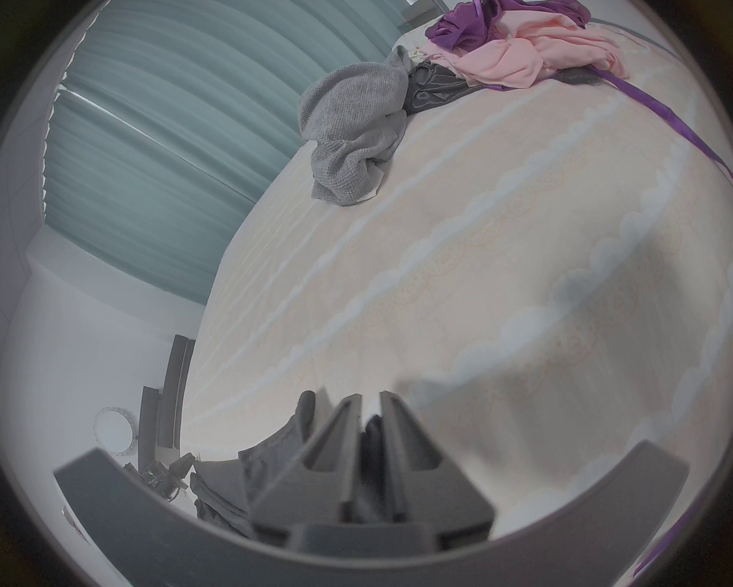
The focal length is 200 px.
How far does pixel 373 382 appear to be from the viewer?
11.6cm

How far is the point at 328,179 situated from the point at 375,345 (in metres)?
0.162

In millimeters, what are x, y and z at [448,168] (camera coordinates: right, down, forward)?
(70, -105, 142)

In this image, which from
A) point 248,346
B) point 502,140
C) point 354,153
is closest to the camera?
point 502,140

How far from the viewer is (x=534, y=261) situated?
81 mm

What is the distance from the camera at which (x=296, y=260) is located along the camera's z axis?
25.7 cm

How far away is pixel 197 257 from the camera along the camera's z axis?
1.594 m

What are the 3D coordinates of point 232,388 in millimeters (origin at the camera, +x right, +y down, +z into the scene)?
(-217, 154, 266)

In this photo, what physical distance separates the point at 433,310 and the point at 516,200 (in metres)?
0.086

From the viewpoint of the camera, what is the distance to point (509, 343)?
0.078m

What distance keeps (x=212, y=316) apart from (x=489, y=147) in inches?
34.73

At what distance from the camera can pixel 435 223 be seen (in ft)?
0.430

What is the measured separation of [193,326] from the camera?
191.9 centimetres

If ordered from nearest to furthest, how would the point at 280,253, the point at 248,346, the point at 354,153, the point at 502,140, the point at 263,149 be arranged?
the point at 502,140 → the point at 354,153 → the point at 248,346 → the point at 280,253 → the point at 263,149

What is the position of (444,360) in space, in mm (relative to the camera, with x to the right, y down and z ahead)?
(41, 35, 95)

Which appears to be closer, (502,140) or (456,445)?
(456,445)

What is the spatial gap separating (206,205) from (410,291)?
1.844 meters

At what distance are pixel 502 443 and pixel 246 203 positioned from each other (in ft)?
5.795

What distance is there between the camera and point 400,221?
155 millimetres

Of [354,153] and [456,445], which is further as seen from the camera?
[354,153]

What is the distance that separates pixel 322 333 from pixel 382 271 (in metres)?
0.072

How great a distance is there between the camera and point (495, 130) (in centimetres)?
12.2

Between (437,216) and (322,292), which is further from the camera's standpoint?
(322,292)
